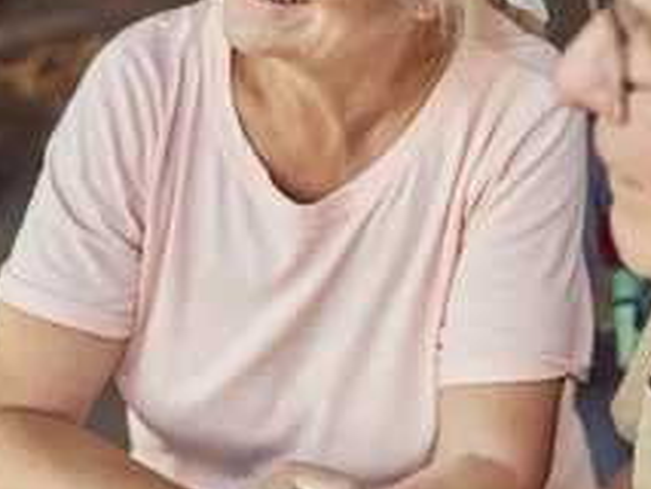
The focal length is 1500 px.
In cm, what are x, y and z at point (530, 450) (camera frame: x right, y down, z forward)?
(27, 28, 198)

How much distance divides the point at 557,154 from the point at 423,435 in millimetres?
440

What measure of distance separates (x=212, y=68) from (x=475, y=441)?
2.04ft

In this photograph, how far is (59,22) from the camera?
6.23 metres

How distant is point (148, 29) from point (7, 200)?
2.99 metres

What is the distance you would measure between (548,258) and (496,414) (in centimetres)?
22

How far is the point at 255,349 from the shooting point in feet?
6.94

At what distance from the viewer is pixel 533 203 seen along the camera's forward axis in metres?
1.99

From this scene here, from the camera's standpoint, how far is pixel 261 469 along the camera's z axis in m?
2.22

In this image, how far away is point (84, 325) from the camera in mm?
2074

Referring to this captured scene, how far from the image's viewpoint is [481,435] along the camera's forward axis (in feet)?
6.44

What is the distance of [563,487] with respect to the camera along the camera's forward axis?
2176mm

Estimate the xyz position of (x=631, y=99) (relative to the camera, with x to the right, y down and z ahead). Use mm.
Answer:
(255, -122, 1240)

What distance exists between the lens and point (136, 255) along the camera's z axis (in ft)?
6.89

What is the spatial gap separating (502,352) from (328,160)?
0.37 m

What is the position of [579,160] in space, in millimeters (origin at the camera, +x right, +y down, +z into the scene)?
(345, -116, 2029)

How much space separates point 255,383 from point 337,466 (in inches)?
6.6

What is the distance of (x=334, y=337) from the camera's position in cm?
212
